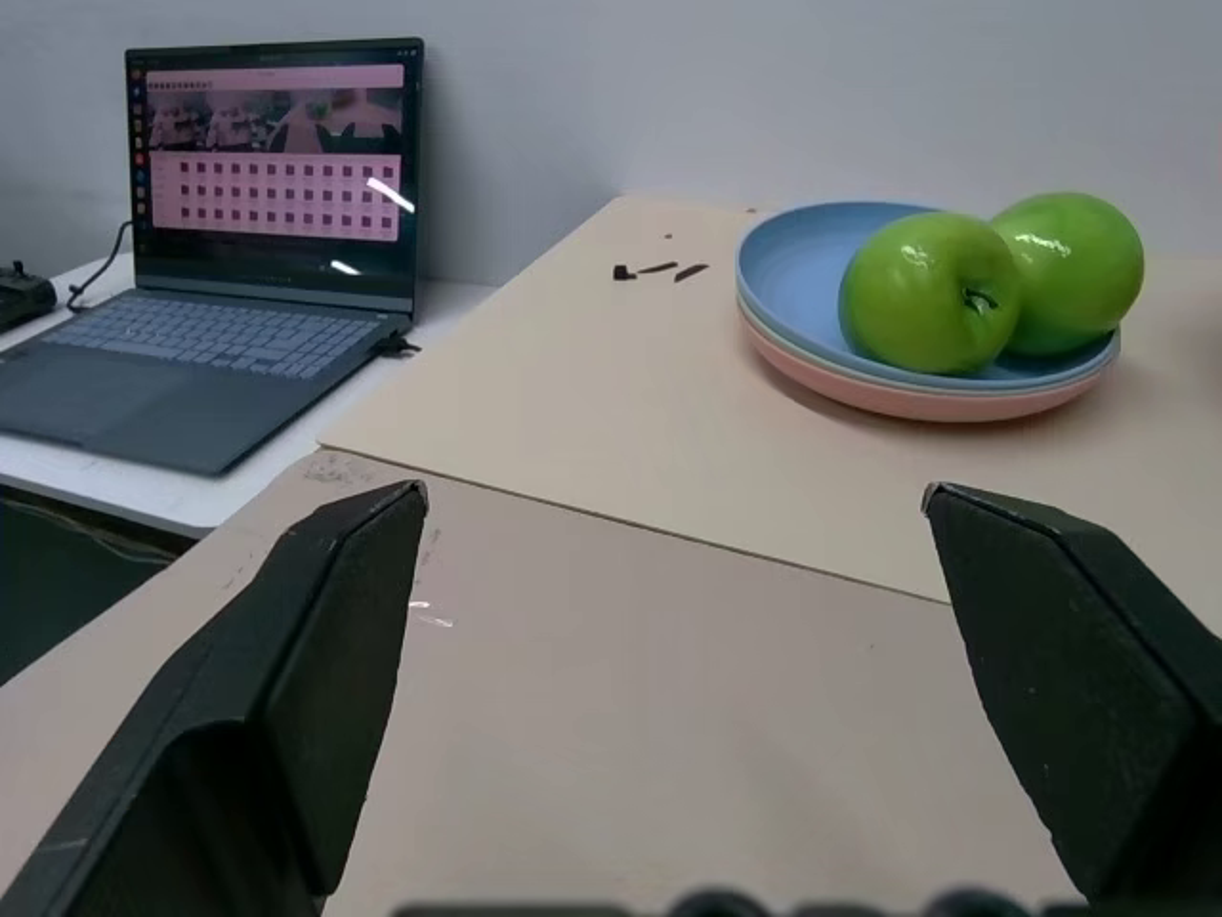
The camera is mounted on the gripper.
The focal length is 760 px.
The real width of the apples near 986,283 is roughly 75 millimeters.
